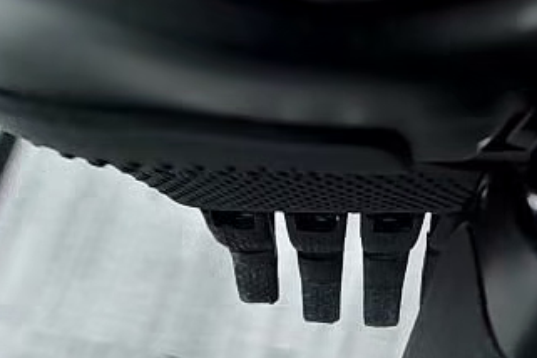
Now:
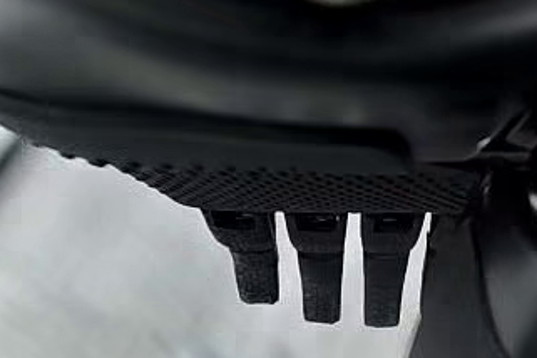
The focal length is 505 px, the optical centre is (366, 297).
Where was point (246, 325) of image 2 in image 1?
[233, 331]
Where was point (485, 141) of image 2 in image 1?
on the gripper
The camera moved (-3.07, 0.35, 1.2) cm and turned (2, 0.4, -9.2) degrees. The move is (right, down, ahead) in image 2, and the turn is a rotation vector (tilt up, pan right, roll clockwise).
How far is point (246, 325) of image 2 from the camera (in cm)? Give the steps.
In image 1: (233, 331)
Lens distortion: small
Without the rotation = (233, 331) rotated by (-2, -0.4, 9.2) degrees = (224, 327)
Parallax in x = 224 − 246 = -22 px
Pixels from centre = 224 − 366 = -142 px
Depth = (focal length × move right − pixels from centre × move ahead) / parallax = (505 × (-3.07) − (-142) × 1.2) / (-22) = (-1550.35 − (-170.4)) / (-22) = -1379.95 / (-22) = 62.7 cm
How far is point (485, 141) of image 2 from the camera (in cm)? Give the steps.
In image 1: it moves with the camera, so can't triangulate
Estimated depth ≈ 5.8 cm
